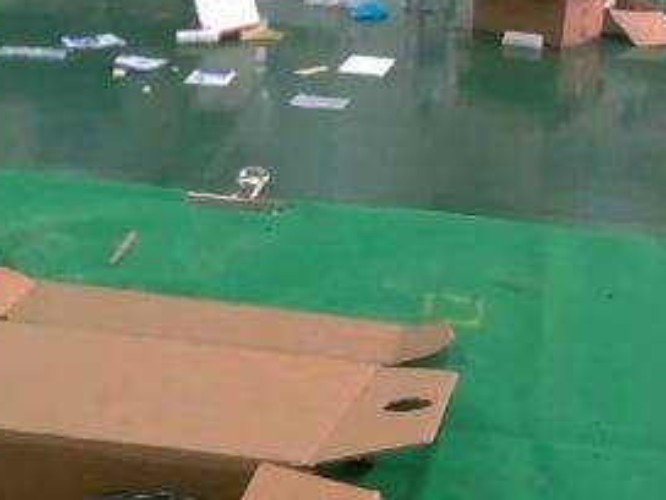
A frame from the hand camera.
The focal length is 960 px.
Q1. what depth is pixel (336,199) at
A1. 273.5 cm

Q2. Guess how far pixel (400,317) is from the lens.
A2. 62.0 cm

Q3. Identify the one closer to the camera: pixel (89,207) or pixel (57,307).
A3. Pixel (57,307)

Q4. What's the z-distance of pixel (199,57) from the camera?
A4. 384.7 cm

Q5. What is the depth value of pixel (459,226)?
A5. 74.1 cm

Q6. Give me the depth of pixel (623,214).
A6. 265.6 cm

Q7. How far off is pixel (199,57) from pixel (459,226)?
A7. 324.9 cm

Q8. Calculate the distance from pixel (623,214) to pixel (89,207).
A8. 214.6 cm

